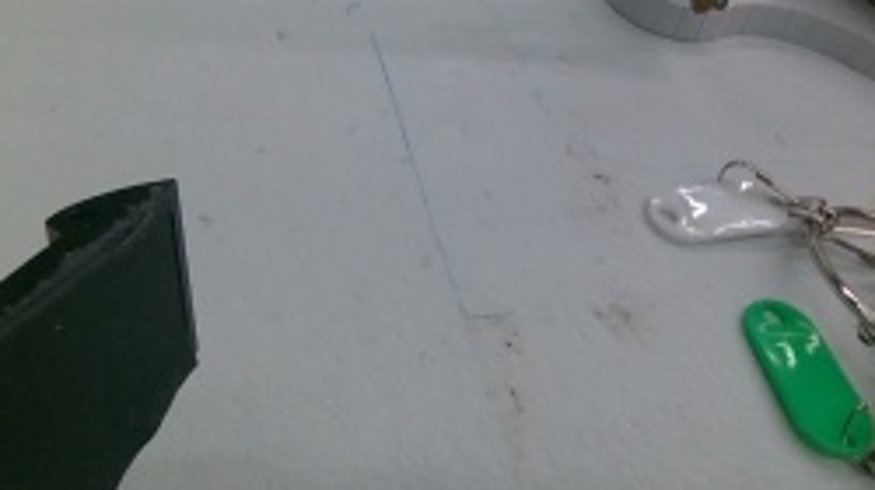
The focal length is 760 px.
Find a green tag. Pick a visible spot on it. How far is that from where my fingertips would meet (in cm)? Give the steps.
Where the fingertips would meet: pixel (541, 221), depth ≈ 11.4 cm
Green tag: pixel (817, 397), depth ≈ 19.6 cm
Ahead = object depth - fingertip depth = 19.6 - 11.4 = 8.2 cm
Right of the fingertips ≈ 7.9 cm
Down from the fingertips ≈ 5.1 cm
Straight-line distance = √(ahead² + right² + down²) = √(8.2² + 7.9² + 5.1²) = 12.5 cm
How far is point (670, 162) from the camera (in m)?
0.263
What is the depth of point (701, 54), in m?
0.323
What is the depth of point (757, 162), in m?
0.274
